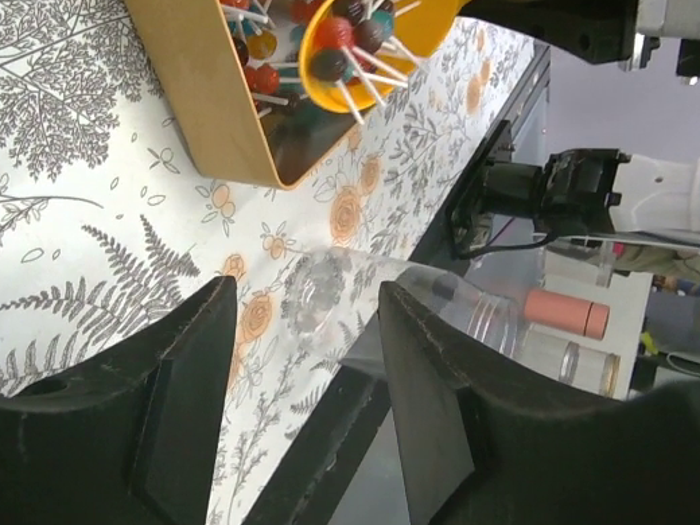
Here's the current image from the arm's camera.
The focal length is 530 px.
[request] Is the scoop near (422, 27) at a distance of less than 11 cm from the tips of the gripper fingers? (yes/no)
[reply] No
